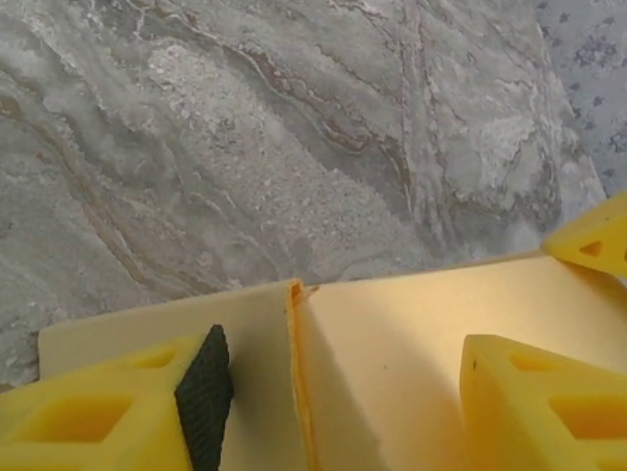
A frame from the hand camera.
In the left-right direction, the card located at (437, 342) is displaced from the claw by 0.019 metres right.
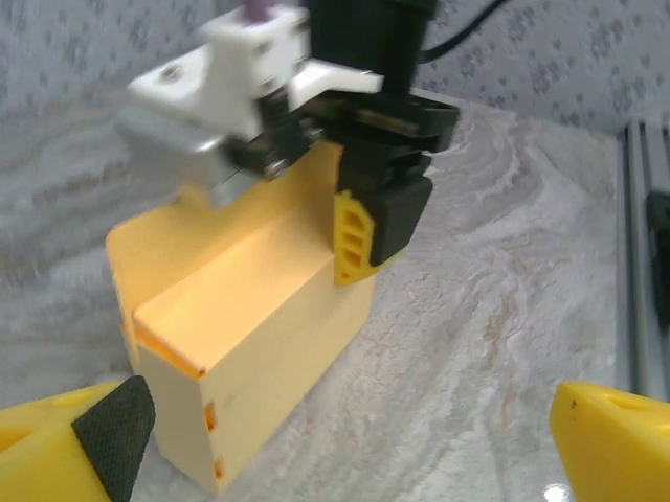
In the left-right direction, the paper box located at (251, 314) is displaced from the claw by 0.038 metres left.
